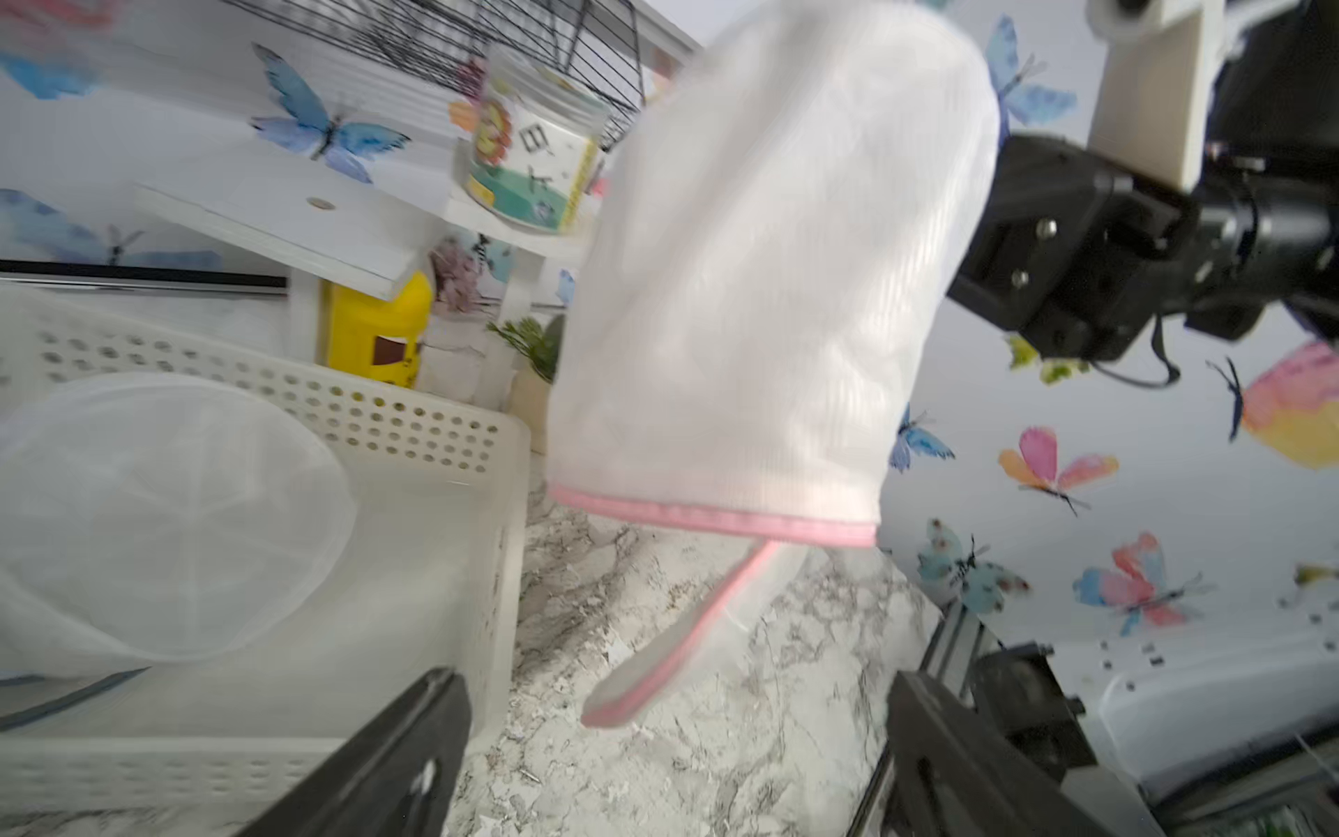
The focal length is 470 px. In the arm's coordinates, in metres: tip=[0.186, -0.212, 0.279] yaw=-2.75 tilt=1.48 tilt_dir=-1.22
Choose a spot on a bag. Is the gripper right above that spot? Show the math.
Bag: pixel (761, 289)
Spot straight below the gripper: below the picture
Gap right in the picture ≈ -0.002 m
Gap up in the picture ≈ 0.079 m
Picture right, in the arm's axes = (cos(yaw), sin(yaw)) = (cos(-2.75), sin(-2.75)) = (-0.924, -0.382)
Picture up, in the arm's axes = (-sin(yaw), cos(yaw)) = (0.382, -0.924)
Move = gap right × picture right + gap up × picture up = -0.002 × (-0.924, -0.382) + 0.079 × (0.382, -0.924) = (0.032, -0.072) m
Target = tip + move = (0.186, -0.212) + (0.032, -0.072) = (0.218, -0.284) m
Length of the move = √(0.032² + (-0.072)²) = 0.079 m
Lined up (within 0.02 m)? 0.079 ≥ 0.02, so no
